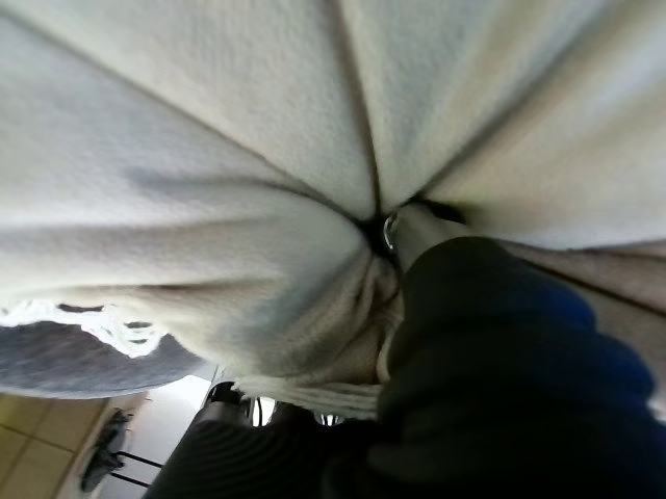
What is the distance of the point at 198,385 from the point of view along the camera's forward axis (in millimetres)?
1475

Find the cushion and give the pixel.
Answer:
[208,156]
